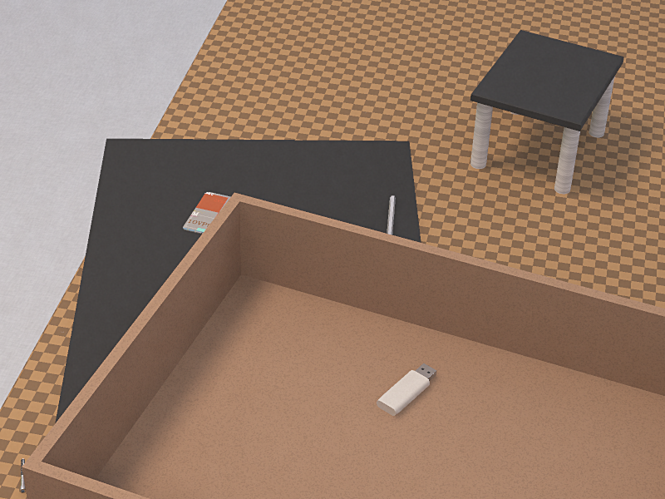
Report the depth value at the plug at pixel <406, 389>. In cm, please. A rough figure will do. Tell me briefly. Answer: Depth: 98 cm.
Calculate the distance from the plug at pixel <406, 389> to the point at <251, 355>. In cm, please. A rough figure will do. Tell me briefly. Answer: Around 12 cm.
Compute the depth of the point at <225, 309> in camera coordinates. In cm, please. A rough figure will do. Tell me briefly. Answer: Roughly 106 cm.
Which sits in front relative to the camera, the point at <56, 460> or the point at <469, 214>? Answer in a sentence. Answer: That would be the point at <56, 460>.
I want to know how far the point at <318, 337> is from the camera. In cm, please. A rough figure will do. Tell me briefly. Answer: Roughly 103 cm.
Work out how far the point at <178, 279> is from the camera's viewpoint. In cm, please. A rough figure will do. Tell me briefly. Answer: Maybe 97 cm.
